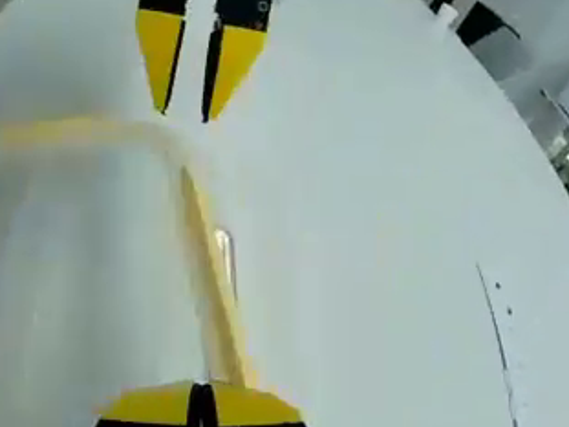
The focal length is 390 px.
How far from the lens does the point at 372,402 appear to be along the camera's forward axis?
249 mm

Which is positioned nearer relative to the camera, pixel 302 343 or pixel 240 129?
pixel 302 343

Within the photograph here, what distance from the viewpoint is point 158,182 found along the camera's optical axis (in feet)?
0.902

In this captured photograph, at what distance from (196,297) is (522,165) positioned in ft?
2.518

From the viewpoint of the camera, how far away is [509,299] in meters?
0.406

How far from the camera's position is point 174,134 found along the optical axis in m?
0.311

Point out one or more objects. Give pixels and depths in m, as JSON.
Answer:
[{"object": "yellow strip", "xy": [213, 264], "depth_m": 0.255}, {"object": "box", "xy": [33, 301], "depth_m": 0.184}]

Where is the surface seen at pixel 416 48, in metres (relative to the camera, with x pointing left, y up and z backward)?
(-0.328, 0.381, -0.823)

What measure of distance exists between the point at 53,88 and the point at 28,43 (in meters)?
0.088

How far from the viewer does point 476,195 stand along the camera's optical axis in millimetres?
508

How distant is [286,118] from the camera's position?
15.58 inches

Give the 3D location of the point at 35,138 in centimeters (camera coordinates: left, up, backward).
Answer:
(18.6, 5.9, -24.6)

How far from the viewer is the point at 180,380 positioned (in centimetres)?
20.1

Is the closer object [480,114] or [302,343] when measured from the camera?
[302,343]

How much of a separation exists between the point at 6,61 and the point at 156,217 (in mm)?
227

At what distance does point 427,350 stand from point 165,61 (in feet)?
0.952

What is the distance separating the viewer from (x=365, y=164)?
41.1 cm
